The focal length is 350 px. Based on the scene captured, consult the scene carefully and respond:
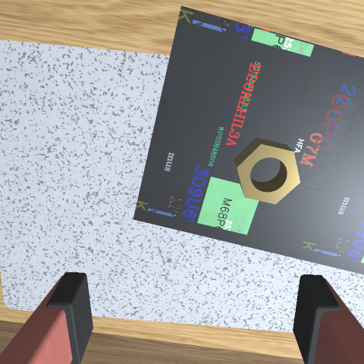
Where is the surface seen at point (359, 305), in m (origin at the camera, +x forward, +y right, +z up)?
(0.308, 0.159, -0.110)

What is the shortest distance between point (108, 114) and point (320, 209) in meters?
0.174

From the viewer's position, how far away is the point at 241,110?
23.8 cm

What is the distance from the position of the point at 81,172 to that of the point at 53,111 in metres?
0.050

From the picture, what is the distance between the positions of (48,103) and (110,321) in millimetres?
201

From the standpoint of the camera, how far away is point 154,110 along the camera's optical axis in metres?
0.257

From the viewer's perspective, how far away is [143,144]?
0.872 feet

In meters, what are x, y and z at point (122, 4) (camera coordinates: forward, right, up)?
(0.234, -0.040, 0.120)

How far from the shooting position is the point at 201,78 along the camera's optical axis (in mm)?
232

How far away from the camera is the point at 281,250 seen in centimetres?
27.3

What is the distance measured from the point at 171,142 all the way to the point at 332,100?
11.4 centimetres

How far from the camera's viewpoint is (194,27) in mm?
221

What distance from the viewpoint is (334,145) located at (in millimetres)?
243

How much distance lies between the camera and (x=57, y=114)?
26.1 cm

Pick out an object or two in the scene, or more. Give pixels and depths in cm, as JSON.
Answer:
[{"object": "nut", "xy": [275, 184], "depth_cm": 24.2}, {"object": "book", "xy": [306, 109], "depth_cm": 23.6}]
